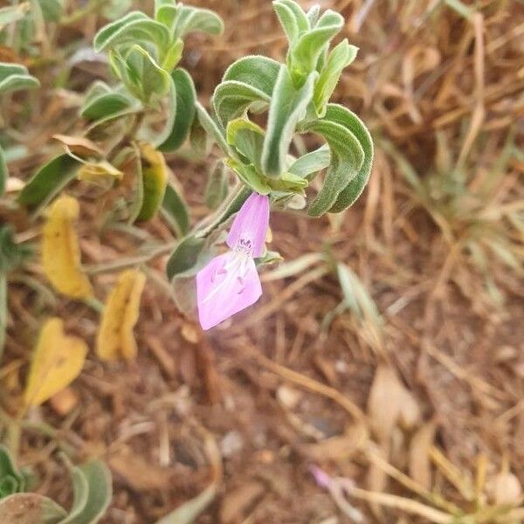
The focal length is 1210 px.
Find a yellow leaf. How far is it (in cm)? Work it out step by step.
Location: (64, 250)
Edges: (58, 198), (70, 296)
Size in pixels = √((70 - 58)² + (296 - 198)²) = 99 px
Actual size ≈ 2.5 cm
Depth = focal length × actual size / size in pixels = 1210 × 2.5 / 99 = 30.6 cm
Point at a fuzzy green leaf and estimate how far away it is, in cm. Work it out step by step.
Location: (284, 120)
Edges: (268, 175), (286, 67)
Size in pixels = √((286 - 268)² + (175 - 67)²) = 109 px
Actual size ≈ 2.0 cm
Depth = focal length × actual size / size in pixels = 1210 × 2.0 / 109 = 22.2 cm
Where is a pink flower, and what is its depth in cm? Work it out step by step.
Location: (235, 266)
Edges: (209, 327), (265, 196)
Size in pixels = √((265 - 209)² + (327 - 196)²) = 142 px
Actual size ≈ 2.8 cm
Depth = focal length × actual size / size in pixels = 1210 × 2.8 / 142 = 23.9 cm
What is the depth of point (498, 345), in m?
0.41
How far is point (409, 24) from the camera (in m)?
0.41
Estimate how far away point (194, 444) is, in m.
0.35
